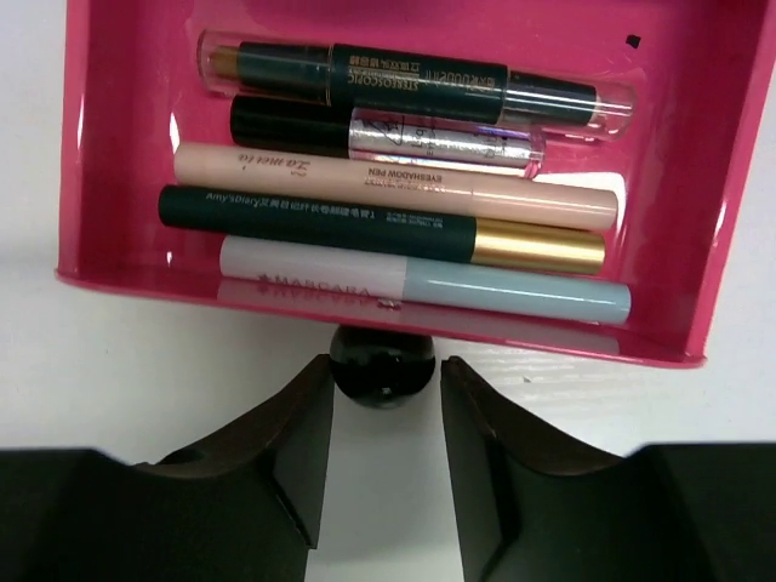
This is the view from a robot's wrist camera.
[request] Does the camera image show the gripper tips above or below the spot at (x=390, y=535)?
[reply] Above
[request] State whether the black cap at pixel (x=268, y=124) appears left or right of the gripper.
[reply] Left
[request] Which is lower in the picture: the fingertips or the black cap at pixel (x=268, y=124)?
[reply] The fingertips
